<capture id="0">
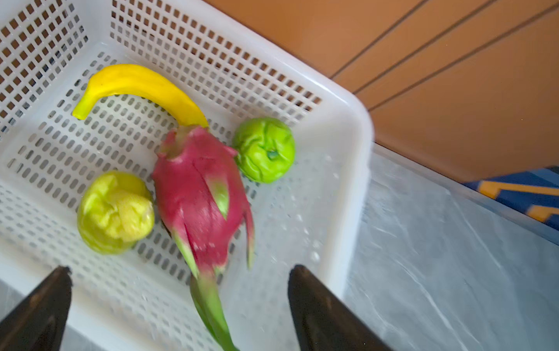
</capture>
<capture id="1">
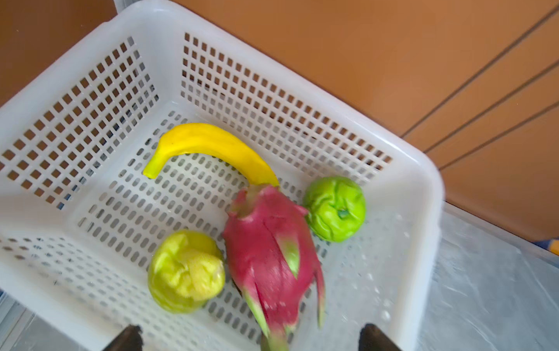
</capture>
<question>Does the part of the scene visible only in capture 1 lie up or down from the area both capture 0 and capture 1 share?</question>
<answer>Up</answer>
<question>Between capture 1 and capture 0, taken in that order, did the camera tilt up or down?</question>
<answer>Down</answer>
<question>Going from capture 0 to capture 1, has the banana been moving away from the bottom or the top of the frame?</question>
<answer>The top</answer>
